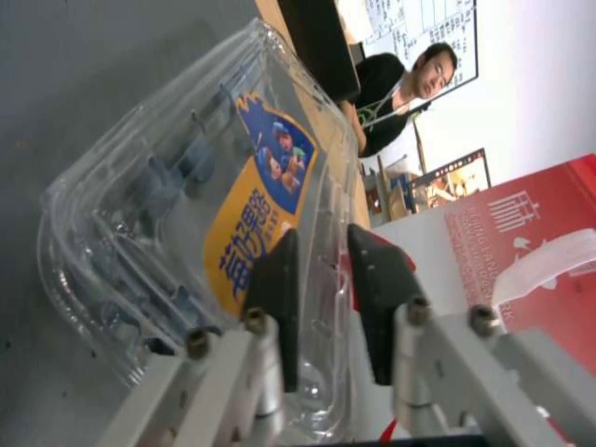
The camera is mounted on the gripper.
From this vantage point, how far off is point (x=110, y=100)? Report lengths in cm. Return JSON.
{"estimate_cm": 13.1}
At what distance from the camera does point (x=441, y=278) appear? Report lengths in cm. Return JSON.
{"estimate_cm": 31.0}
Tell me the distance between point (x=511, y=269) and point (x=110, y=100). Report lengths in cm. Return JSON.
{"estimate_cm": 30.4}
